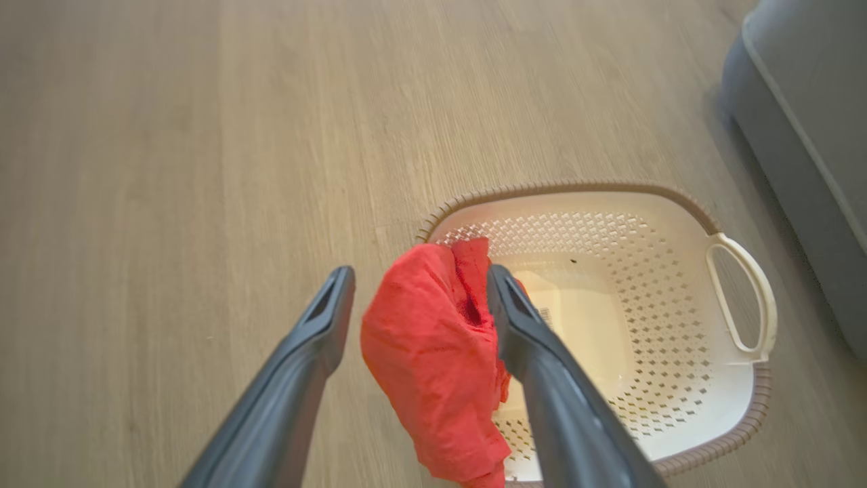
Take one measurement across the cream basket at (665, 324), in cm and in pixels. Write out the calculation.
Physical size: about 27.3 cm
Opposite edges: (520, 185), (763, 418)
Size in the image = sqrt((763 - 520)^2 + (418 - 185)^2) = 337 px
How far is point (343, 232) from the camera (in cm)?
43.6
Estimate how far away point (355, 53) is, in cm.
52.9
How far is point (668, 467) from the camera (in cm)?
23.2
